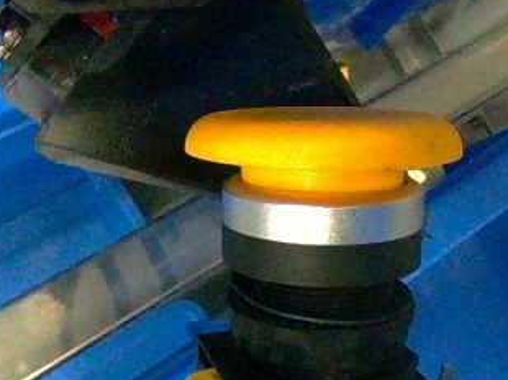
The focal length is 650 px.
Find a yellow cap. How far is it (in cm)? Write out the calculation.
Location: (300, 151)
Edge pixels: (187, 150), (461, 150)
Size in the image = 461 - 187 = 274 px
True size ~ 3.5 cm
Distance = focal length * true size / size in the image = 650 * 3.5 / 274 = 8.3 cm
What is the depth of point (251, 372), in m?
0.09
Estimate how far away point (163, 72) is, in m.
0.11
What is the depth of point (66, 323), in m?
0.28
